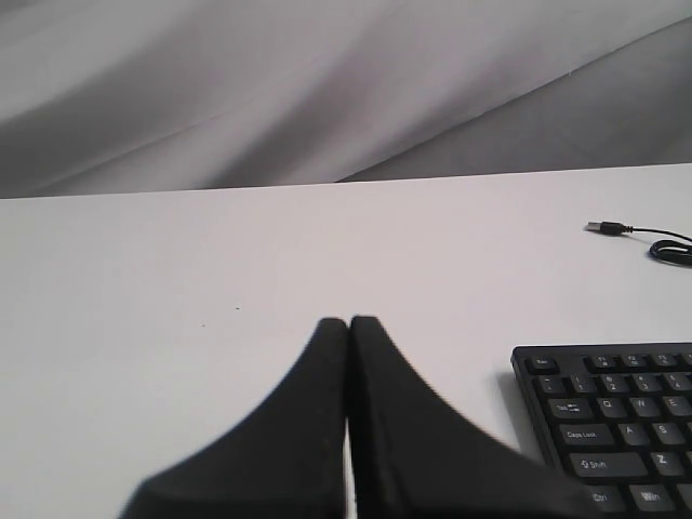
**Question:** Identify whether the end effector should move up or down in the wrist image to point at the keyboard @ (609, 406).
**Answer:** Down

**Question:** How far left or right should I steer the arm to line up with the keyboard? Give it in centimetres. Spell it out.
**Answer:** Sixteen centimetres to the right

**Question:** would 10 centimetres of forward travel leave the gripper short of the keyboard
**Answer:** Yes

